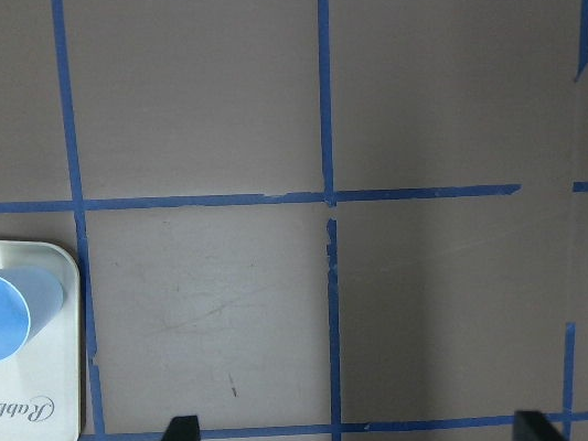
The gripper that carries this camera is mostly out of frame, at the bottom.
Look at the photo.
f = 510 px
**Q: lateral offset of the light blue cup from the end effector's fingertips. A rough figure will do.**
12 in left.

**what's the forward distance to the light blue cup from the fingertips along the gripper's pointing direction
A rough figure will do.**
About 13 in.

